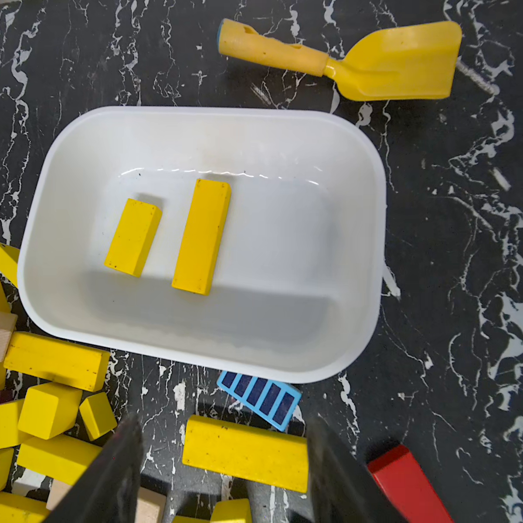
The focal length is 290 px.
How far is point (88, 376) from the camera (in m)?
0.240
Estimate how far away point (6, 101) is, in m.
0.331
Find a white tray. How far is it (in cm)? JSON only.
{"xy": [286, 318], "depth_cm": 23.4}
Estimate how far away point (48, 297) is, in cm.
21.9
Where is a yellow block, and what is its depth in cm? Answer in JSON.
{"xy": [233, 449], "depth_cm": 21.2}
